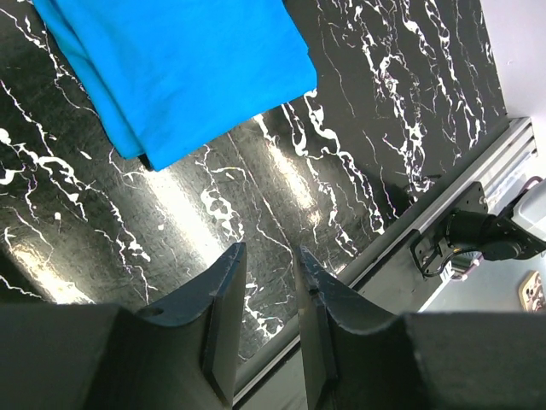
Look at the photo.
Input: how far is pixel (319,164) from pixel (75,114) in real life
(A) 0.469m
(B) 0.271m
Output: B
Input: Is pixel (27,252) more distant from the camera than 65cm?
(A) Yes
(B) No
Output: B
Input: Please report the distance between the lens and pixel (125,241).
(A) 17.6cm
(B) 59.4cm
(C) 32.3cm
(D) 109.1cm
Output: C
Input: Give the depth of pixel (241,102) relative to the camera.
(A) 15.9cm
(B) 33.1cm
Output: B
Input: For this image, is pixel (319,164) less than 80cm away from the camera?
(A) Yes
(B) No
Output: A
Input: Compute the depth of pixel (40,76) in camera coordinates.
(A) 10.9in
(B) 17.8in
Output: A
